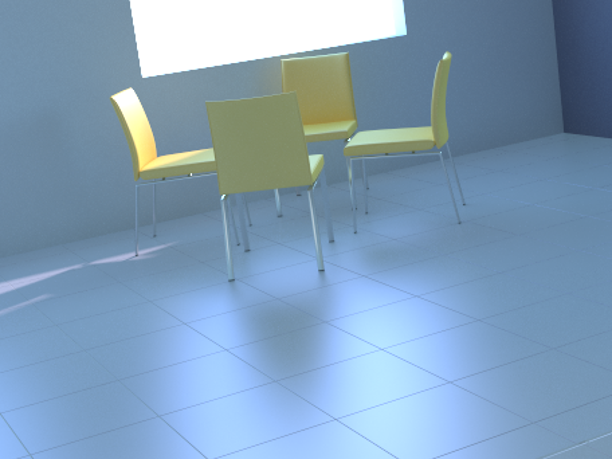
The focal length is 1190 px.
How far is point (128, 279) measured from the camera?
4.87 m

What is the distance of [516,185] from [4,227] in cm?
239

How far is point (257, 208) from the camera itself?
5.92m

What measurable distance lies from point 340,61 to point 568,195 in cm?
135

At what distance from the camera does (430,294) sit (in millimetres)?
4085

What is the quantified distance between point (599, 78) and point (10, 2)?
313 cm

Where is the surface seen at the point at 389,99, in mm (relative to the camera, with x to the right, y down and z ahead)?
(450, -695, 6348)

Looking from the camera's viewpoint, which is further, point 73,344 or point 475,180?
point 475,180

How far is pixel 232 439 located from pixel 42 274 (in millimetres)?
2309

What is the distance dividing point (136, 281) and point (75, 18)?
57.5 inches

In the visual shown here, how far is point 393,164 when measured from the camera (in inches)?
253

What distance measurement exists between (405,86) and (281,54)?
0.74 m

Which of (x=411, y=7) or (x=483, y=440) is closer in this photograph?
(x=483, y=440)

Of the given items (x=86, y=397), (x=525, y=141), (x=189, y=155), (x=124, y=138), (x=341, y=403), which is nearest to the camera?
(x=341, y=403)

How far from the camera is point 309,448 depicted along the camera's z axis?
2957 millimetres

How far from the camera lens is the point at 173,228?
572 cm

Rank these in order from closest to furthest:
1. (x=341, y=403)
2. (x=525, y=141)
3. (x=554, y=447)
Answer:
1. (x=554, y=447)
2. (x=341, y=403)
3. (x=525, y=141)

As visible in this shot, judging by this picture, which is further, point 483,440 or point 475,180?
point 475,180

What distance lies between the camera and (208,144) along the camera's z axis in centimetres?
595

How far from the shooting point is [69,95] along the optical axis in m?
5.63

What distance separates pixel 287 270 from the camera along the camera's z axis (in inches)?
184

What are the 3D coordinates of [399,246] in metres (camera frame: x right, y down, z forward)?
(0.38, 0.07, 4.80)

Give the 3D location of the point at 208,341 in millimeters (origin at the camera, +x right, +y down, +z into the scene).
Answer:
(-315, 364, 3922)
